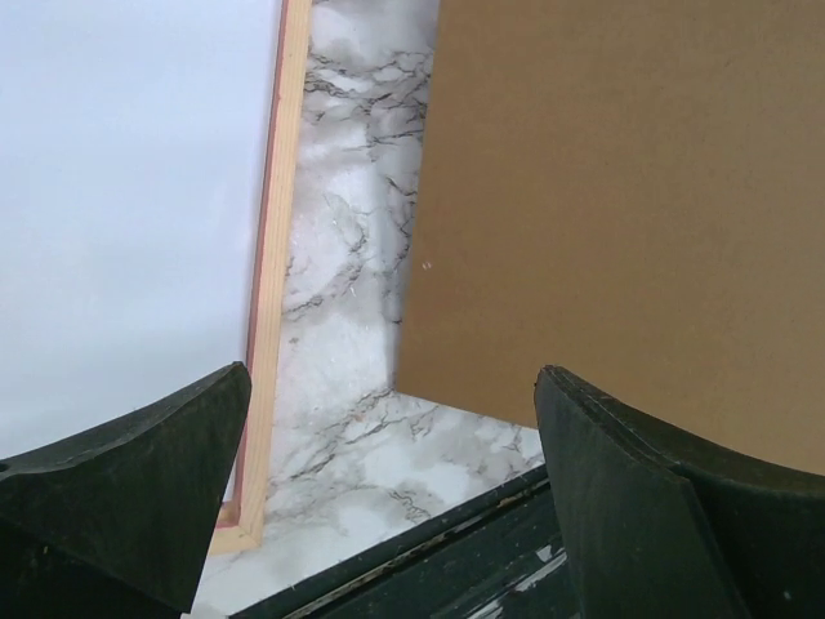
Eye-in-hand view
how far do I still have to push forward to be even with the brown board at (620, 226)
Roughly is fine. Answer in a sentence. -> The fingertips would draw level with the brown board at (620, 226) after a forward move of 0.12 m.
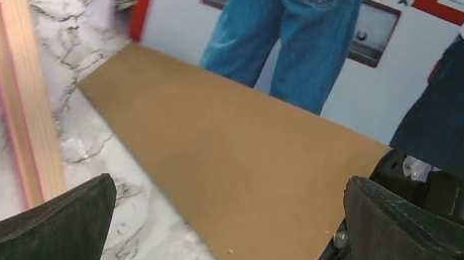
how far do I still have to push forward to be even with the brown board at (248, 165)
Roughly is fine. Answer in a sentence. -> The fingertips would draw level with the brown board at (248, 165) after a forward move of 0.13 m.
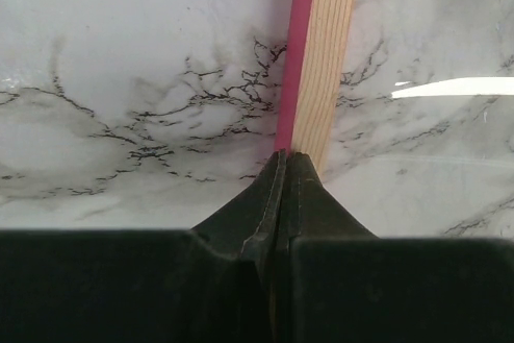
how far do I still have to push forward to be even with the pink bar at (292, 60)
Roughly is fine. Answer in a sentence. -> The fingertips would draw level with the pink bar at (292, 60) after a forward move of 0.03 m.
